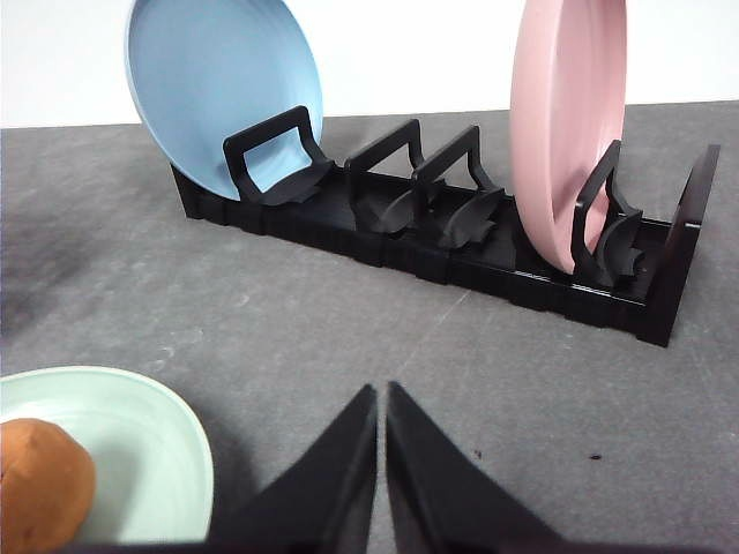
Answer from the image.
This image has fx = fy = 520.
Seen from the camera, the surface at (239, 90) lies at a depth of 47.2 cm.
The surface at (625, 488) is at a depth of 22.9 cm.
The surface at (322, 317) sits 34.3 cm from the camera.
The direct distance between the surface at (625, 488) and the surface at (322, 317) works out to 19.6 cm.
Looking at the surface at (283, 132) and the surface at (59, 389), the one further back is the surface at (283, 132).
The straight-line distance between the surface at (676, 495) and the surface at (59, 389) is 30.3 cm.
The picture puts the surface at (676, 495) at a depth of 22.4 cm.
The vector from the surface at (86, 113) to the surface at (239, 90) has a length of 41.7 cm.
